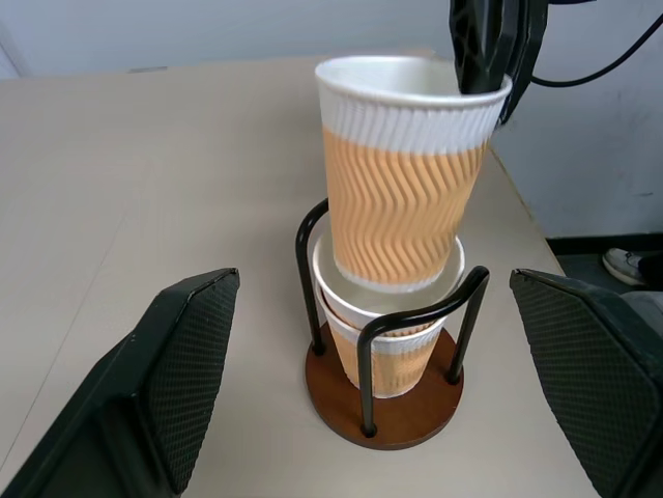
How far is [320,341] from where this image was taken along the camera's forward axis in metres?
0.269

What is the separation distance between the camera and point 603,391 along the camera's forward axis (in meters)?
0.069

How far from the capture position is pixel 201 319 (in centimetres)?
8.0

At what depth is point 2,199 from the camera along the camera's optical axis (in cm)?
44.1

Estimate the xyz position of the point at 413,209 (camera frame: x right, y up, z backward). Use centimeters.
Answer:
(3.0, 1.6, -14.8)

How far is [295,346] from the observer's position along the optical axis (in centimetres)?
29.5

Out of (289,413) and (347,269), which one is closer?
(347,269)

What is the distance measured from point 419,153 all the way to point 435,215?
29mm

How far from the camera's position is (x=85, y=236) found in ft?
1.286

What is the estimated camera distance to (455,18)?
143 mm

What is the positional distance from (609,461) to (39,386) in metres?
0.344

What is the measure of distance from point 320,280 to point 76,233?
0.322 meters

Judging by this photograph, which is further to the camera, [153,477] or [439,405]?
[439,405]

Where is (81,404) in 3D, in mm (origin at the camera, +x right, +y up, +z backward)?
(-36, -22, -58)

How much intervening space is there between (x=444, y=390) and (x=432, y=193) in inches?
6.30

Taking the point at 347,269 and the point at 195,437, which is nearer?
the point at 195,437

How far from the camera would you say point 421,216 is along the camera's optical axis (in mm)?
151
